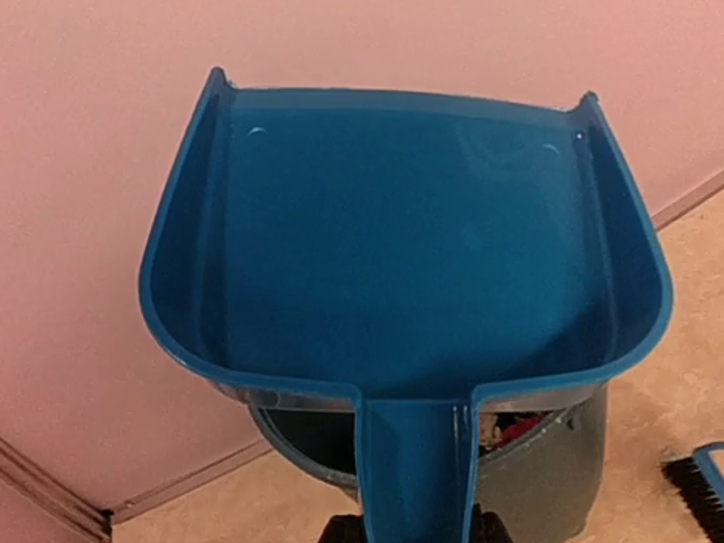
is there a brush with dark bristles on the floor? yes, at the right edge
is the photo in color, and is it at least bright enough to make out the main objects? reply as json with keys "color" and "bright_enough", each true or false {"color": true, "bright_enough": true}
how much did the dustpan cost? i can't tell what it cost from a photo.
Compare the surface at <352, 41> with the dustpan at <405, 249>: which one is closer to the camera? the dustpan at <405, 249>
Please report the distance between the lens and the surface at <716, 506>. 39.0cm
